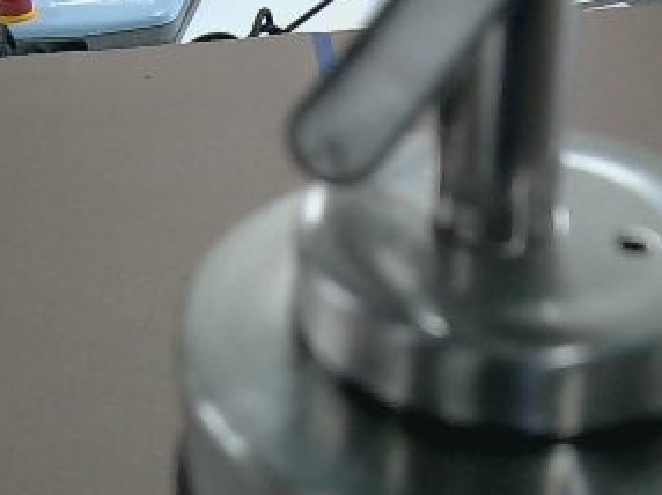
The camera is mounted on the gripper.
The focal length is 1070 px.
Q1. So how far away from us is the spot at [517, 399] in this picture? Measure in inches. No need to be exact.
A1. ~5 in

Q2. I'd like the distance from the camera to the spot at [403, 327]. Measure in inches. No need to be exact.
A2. ~5 in

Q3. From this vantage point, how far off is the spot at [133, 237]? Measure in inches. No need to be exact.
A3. ~17 in

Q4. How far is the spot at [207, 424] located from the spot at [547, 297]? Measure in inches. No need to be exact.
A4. ~2 in

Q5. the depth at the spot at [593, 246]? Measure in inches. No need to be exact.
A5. ~6 in

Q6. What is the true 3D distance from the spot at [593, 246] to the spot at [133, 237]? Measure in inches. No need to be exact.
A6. ~12 in

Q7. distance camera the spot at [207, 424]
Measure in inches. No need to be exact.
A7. ~5 in

